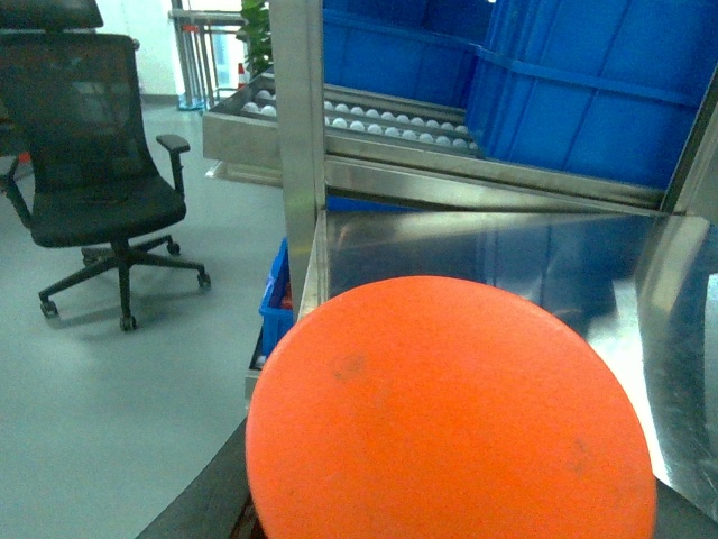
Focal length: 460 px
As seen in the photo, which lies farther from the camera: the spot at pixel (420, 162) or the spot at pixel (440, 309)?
the spot at pixel (420, 162)
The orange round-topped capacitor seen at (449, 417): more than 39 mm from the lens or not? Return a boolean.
true
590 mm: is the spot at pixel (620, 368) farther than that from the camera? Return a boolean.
false
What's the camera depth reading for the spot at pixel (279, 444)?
around 63 mm
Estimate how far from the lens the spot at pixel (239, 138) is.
around 699 mm
